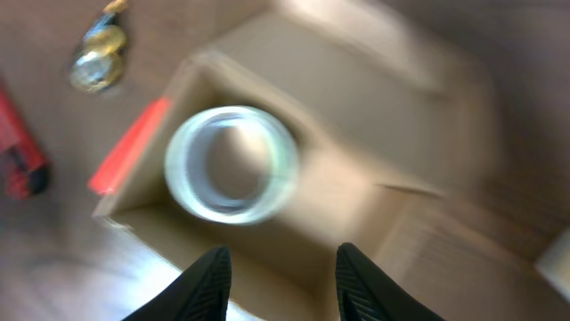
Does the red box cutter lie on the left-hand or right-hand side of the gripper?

Left

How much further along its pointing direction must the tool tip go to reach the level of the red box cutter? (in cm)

~18.8cm

